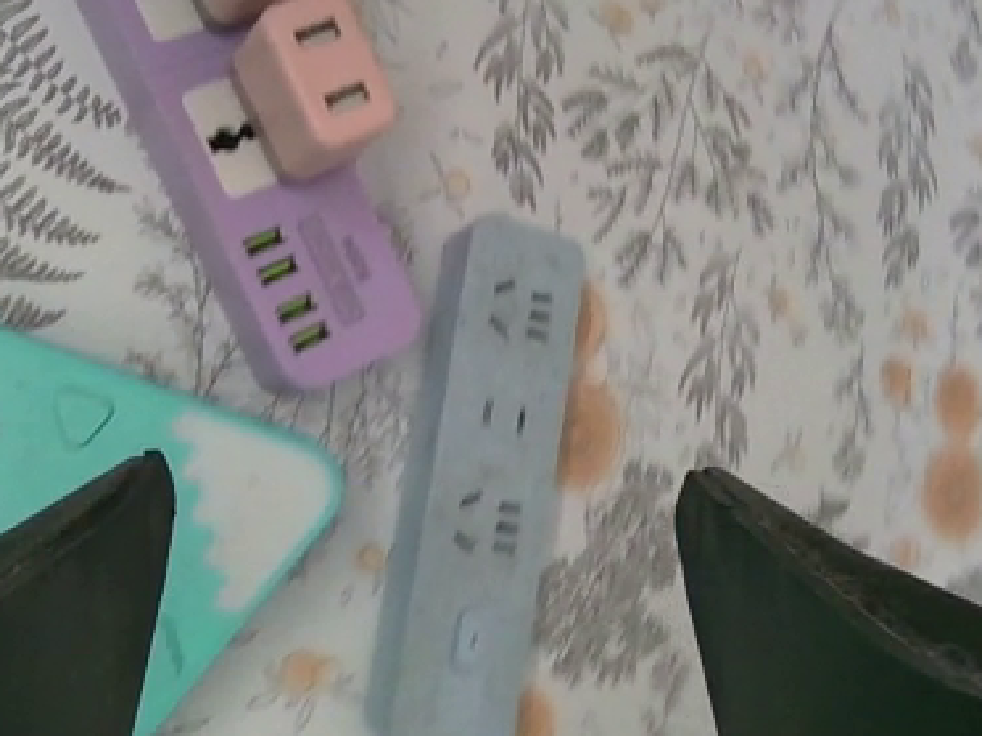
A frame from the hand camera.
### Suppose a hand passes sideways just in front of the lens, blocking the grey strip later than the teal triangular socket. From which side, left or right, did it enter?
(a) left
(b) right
a

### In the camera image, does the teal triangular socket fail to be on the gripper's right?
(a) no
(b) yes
b

